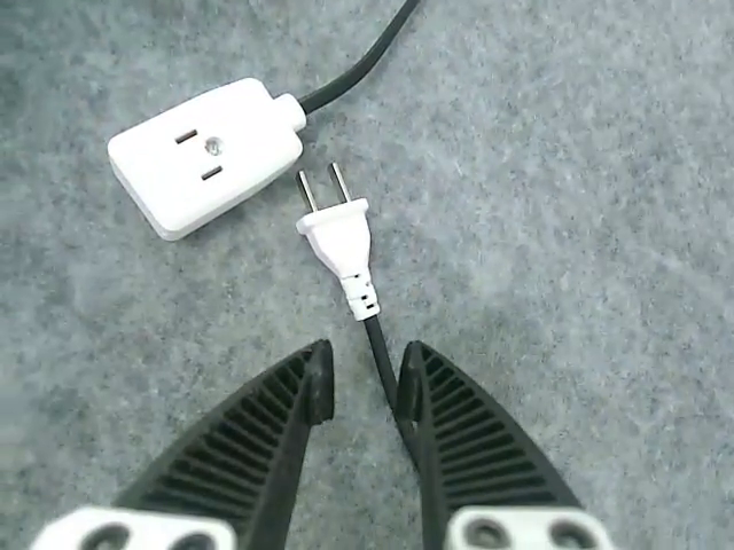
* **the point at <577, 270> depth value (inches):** 8.6
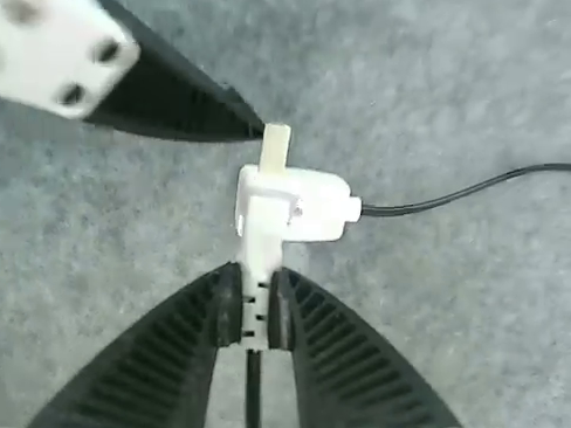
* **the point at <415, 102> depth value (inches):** 9.8
